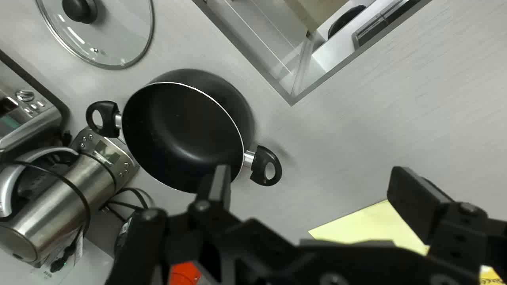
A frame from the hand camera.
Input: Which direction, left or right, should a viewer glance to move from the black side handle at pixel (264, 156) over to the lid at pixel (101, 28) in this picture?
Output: left
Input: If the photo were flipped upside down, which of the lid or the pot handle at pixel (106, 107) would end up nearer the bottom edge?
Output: the lid
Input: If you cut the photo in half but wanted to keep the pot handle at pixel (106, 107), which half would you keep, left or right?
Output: left
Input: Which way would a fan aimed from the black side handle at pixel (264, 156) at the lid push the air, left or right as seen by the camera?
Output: left
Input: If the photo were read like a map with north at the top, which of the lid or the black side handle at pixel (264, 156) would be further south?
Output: the black side handle
